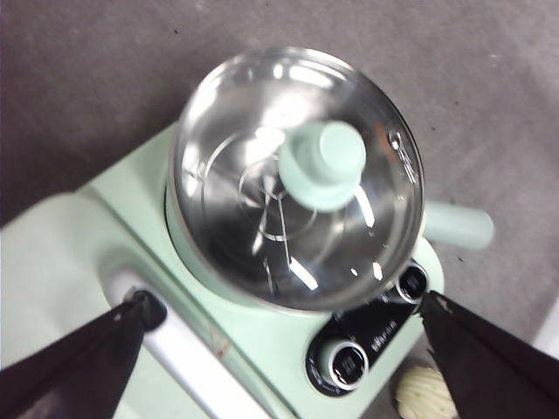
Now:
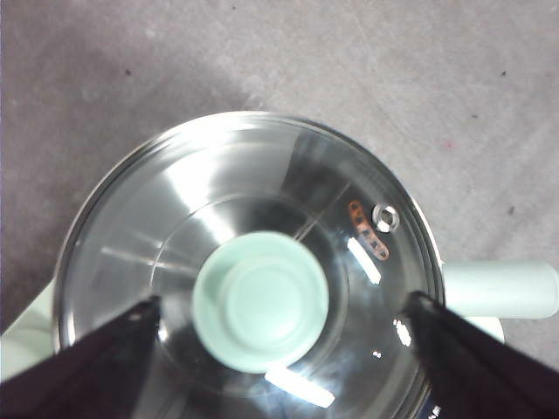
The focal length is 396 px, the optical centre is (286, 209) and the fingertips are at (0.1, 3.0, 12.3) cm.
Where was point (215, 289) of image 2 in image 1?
[298, 145]
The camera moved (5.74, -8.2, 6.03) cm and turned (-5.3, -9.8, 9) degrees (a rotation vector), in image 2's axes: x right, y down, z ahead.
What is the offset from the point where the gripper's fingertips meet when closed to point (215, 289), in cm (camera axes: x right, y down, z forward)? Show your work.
Same point in image 1: (298, 145)
Lens distortion: small
With the camera's turn undone = (298, 145) rotated by (5.3, 9.8, -9) degrees = (354, 99)
Shift in y = 99 - 289 = -190 px
Pixels from centre = 99 - 209 = -110 px
Depth = (focal length · move down - pixels from centre · move ahead) / shift = (396 · (-8.2) - (-110) · 6.03) / (-190) = (-3247.2 - (-663.3)) / (-190) = -2583.9 / (-190) = 13.6 cm
Right of the camera = (x - centre x) · depth / focal length = (215 - 286) · 13.6 / 396 = -2.4 cm
Down from the camera = (y - centre y) · depth / focal length = (289 - 209) · 13.6 / 396 = 2.7 cm
Offset = (right, down, depth) - fingertips = (-2.4, 2.7, 13.6) - (0.1, 3.0, 12.3) = (-2.5, -0.3, 1.3) cm
Would closing now pinch that exact spot? maybe
